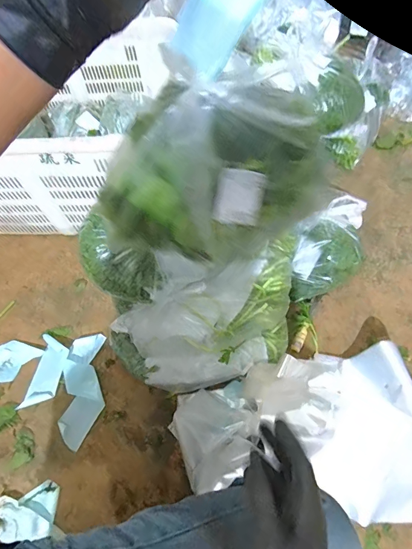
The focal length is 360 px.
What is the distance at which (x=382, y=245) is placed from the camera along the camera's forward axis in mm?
1022

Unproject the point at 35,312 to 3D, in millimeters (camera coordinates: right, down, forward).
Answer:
(-455, 103, 966)

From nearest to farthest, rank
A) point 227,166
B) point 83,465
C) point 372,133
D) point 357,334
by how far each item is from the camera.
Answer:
point 227,166, point 83,465, point 357,334, point 372,133

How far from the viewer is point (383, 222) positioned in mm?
1057

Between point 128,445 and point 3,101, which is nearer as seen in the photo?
point 3,101

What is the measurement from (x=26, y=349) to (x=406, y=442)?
0.853m

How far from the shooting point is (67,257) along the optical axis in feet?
3.400

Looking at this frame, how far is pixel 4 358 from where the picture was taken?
87.6 centimetres

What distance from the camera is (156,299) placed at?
0.675m

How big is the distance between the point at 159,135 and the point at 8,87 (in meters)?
0.190

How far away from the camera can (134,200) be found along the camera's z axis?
0.478 metres

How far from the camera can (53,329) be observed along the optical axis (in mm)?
900

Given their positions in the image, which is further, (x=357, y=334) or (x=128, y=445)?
(x=357, y=334)

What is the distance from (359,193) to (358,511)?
2.768 ft

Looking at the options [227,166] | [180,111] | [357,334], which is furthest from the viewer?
[357,334]

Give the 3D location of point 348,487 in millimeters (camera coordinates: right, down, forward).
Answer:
(281, 419, 710)

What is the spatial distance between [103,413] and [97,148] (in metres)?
0.573

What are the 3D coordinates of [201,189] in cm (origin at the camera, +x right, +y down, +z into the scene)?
(-0.6, -10.3, 43.9)

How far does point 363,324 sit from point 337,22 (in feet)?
4.464

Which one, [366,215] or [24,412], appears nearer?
[24,412]

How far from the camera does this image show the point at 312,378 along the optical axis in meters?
0.793

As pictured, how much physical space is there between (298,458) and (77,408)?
636 millimetres

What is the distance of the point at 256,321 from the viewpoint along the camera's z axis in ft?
2.365
